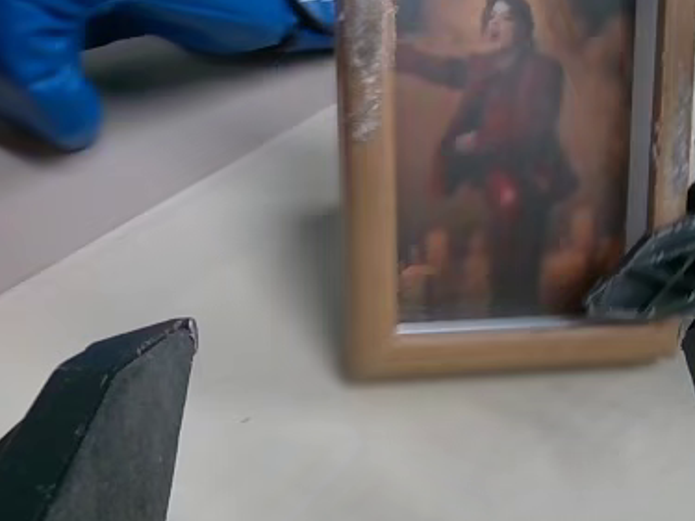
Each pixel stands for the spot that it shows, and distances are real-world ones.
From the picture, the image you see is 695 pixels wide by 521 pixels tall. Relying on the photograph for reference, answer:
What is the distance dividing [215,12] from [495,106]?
0.592ft

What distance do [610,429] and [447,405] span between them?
52 mm

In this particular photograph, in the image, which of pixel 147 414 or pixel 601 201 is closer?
pixel 147 414

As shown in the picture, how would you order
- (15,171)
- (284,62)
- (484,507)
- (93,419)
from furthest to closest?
(284,62)
(15,171)
(484,507)
(93,419)

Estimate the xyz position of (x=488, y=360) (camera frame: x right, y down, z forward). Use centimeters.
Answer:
(4.6, 3.3, 23.6)

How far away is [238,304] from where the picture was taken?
0.868 feet

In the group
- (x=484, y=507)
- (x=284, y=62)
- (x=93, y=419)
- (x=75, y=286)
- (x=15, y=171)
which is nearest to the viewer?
(x=93, y=419)

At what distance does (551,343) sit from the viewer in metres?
0.24

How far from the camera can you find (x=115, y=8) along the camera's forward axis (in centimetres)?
31.9

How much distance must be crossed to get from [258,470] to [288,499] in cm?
1.3

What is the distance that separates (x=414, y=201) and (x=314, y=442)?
8.0cm

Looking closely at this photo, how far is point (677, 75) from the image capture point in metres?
0.23

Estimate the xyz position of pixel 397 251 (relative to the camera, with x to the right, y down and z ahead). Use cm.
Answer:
(1.6, -0.3, 23.1)

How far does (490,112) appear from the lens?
0.754 feet

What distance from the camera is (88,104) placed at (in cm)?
32.2

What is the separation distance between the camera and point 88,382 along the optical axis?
0.07m

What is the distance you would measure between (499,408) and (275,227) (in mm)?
124

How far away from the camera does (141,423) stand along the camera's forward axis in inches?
3.28

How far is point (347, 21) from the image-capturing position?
0.714 ft

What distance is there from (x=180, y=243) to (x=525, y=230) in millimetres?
137

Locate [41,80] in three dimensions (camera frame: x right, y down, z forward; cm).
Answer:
(-12.2, -7.1, 30.1)

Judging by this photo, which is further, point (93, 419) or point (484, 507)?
point (484, 507)

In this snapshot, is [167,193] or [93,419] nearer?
[93,419]
